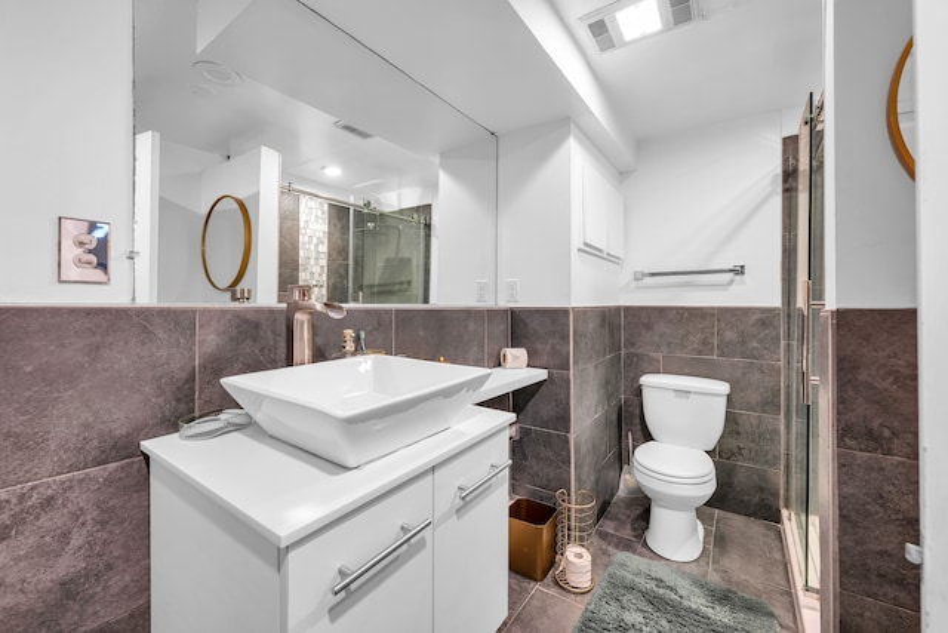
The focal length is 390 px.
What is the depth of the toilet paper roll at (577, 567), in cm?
164.7
